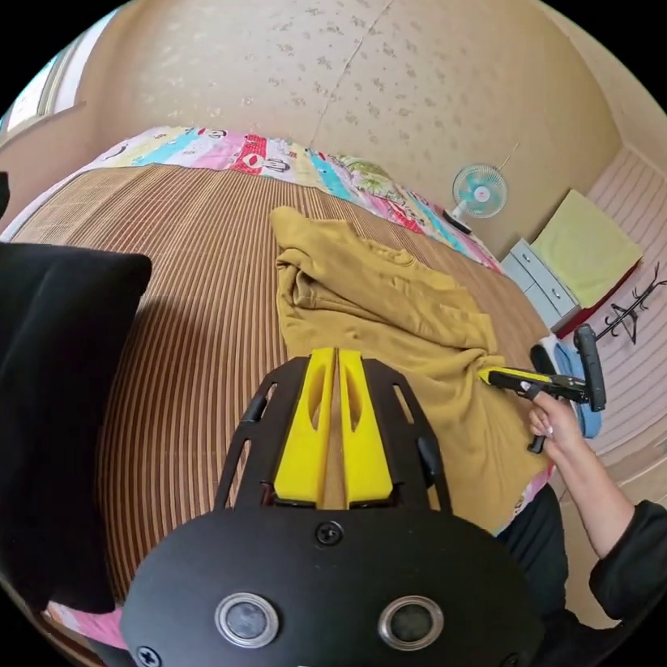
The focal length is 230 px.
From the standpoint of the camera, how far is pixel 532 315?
1008mm

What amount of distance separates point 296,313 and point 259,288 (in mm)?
75

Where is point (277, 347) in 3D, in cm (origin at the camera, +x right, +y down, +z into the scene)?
(-7.2, 1.7, 29.0)

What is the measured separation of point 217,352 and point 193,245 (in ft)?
0.755

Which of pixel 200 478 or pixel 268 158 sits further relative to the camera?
pixel 268 158

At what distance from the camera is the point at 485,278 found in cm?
96.1

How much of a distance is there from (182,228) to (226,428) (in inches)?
15.45

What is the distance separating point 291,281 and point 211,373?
179 mm

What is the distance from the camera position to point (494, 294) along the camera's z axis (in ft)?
2.860

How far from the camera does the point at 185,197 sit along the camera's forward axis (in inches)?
17.41

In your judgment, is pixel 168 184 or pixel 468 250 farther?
pixel 468 250

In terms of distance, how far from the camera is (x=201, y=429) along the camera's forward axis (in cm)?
19.5

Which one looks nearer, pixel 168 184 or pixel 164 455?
pixel 164 455

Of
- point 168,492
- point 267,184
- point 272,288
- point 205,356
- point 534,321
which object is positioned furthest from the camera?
point 534,321

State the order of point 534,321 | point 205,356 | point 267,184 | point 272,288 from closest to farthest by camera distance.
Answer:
point 205,356 < point 272,288 < point 267,184 < point 534,321

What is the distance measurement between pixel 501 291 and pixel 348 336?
3.455 ft

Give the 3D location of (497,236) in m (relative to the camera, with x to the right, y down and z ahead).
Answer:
(1.702, -1.067, 1.936)

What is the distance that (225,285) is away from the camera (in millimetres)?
322

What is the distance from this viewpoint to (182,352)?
237 mm

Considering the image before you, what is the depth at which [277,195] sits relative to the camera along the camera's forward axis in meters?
0.584

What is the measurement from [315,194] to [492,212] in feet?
4.666

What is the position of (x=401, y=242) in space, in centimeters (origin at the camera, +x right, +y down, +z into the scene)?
(23.0, -31.3, 73.5)

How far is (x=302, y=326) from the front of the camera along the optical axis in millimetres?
316
